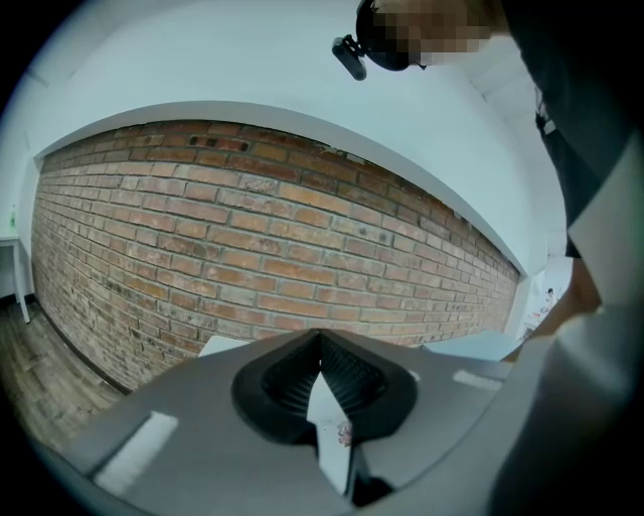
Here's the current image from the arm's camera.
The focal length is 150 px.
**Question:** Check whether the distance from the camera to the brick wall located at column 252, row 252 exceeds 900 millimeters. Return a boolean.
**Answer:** false

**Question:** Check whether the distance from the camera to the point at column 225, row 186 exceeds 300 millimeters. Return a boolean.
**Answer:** true

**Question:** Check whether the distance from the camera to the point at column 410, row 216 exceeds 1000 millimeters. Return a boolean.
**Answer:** false

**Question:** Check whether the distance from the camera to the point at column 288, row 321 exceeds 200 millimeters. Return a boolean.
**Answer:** true

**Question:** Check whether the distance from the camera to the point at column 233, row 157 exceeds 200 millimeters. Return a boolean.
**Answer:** true

